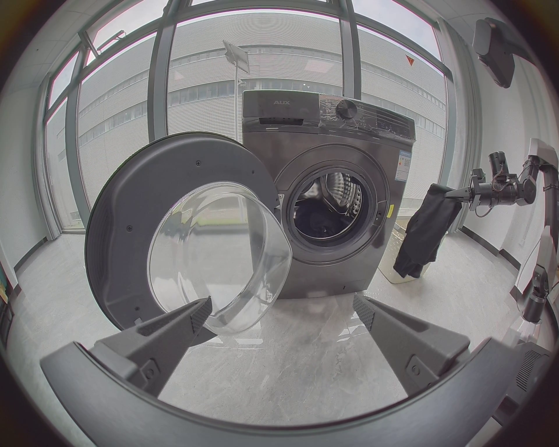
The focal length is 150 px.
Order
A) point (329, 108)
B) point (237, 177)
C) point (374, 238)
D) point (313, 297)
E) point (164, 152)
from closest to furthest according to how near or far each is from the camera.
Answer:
1. point (164, 152)
2. point (237, 177)
3. point (329, 108)
4. point (374, 238)
5. point (313, 297)

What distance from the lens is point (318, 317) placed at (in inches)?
23.92

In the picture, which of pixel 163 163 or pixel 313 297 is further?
pixel 313 297

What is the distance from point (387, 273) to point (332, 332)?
0.527 meters

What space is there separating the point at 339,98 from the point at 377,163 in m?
0.234

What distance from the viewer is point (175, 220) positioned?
7.40 inches

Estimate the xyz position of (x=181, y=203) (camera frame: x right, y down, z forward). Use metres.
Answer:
(-0.138, -0.028, 0.191)

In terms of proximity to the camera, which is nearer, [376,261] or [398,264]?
[398,264]

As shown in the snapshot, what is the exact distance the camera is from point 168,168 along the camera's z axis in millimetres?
159

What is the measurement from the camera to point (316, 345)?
0.488m

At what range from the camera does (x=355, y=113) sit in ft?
1.119

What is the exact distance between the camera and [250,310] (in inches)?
12.05

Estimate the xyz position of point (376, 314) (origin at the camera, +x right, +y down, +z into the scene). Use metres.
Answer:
(0.056, 0.053, 0.070)

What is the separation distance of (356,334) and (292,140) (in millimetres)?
780

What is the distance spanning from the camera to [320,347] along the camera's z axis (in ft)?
1.585

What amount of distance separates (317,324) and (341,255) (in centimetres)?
32.6

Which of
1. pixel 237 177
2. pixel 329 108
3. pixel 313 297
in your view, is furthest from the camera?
pixel 313 297

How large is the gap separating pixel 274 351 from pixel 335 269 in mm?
421

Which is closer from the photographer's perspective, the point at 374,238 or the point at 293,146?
the point at 293,146

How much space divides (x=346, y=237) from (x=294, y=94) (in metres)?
0.527

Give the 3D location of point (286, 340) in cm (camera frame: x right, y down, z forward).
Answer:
(2.7, 47.5, 51.3)

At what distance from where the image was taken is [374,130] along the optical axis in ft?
1.197

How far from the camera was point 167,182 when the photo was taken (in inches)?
6.47
